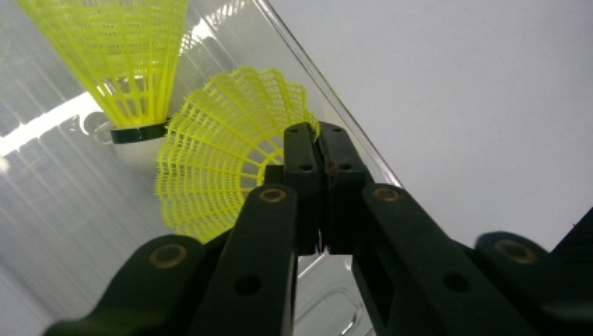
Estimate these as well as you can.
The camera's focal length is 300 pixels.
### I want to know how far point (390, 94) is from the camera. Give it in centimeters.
about 19 cm

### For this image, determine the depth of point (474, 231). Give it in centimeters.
about 20 cm

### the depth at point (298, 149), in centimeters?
about 10 cm

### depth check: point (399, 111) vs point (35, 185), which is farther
point (399, 111)

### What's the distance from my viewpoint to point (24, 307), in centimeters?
about 14 cm

